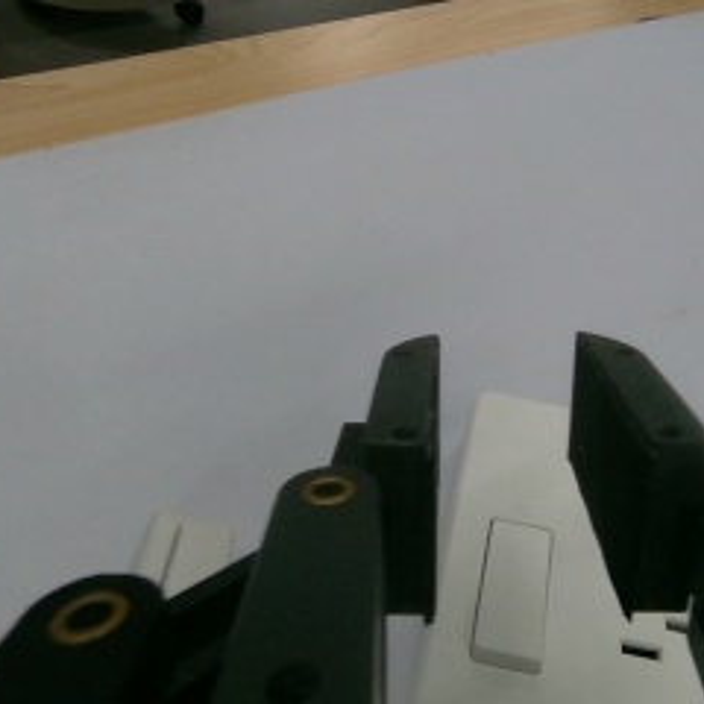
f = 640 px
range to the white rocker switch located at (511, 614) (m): 0.128
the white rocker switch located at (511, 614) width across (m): 0.014
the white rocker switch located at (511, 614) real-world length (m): 0.028
